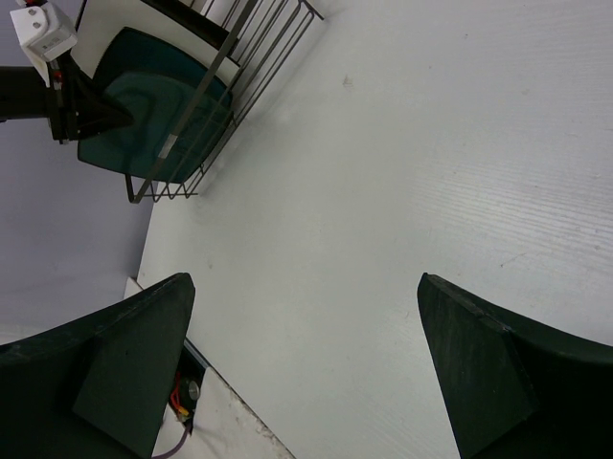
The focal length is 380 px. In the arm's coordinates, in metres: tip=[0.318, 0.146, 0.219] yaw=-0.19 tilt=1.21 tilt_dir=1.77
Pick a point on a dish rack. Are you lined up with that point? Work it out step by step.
Dish rack: pixel (208, 80)
Going straight down, the gripper lands at: (498, 290)
Offset right in the picture ≈ -0.274 m
Offset up in the picture ≈ 0.259 m
Picture right, in the arm's axes = (cos(yaw), sin(yaw)) = (cos(-0.19), sin(-0.19)) = (0.982, -0.189)
Picture up, in the arm's axes = (-sin(yaw), cos(yaw)) = (0.189, 0.982)
Move = offset right · picture right + offset up · picture up = -0.274 · (0.982, -0.189) + 0.259 · (0.189, 0.982) = (-0.220, 0.306) m
Target = tip + move = (0.318, 0.146) + (-0.220, 0.306) = (0.098, 0.452) m
Length of the move = √((-0.220)² + 0.306²) = 0.377 m
Lined up (within 0.02 m)? 0.377 ≥ 0.02, so no
